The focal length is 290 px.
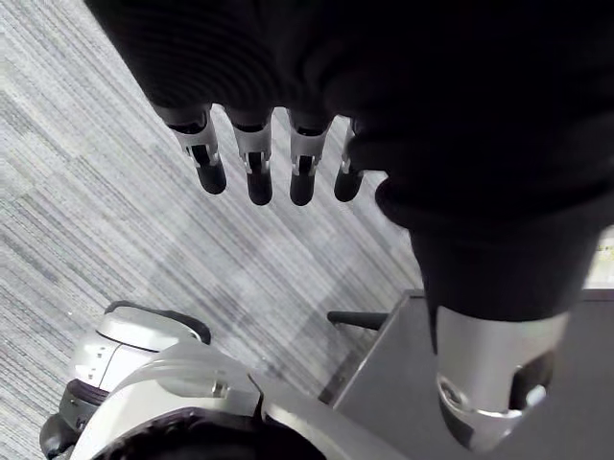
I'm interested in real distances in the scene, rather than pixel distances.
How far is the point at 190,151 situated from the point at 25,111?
586 mm

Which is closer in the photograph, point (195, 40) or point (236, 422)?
point (195, 40)

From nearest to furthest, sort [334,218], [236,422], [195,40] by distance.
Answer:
1. [195,40]
2. [236,422]
3. [334,218]

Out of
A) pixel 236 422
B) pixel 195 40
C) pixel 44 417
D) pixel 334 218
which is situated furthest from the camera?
pixel 334 218

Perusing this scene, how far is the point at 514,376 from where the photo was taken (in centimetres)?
6.9

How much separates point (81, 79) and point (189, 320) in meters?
0.486

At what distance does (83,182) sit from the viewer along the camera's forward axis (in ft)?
1.724

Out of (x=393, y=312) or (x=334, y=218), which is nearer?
(x=393, y=312)

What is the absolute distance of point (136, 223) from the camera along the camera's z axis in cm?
55.5

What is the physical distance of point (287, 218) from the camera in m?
0.687

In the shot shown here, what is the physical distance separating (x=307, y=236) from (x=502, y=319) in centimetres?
64.6

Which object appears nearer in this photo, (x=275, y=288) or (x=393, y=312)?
(x=393, y=312)

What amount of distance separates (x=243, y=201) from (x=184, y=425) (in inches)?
21.99

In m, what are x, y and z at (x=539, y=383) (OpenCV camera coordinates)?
(0.055, 0.036, 0.072)

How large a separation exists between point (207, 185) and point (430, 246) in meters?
0.144

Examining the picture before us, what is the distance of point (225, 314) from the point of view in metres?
0.615

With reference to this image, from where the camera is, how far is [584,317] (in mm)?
288

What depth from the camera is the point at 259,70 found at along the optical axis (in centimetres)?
7.0

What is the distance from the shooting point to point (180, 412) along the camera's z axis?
123 millimetres

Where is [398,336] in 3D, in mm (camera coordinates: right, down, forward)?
(133, 156, 463)

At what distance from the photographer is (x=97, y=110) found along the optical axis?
539 millimetres

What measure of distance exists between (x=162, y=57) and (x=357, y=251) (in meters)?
0.714

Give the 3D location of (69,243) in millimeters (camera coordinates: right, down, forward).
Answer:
(-430, 9, 512)
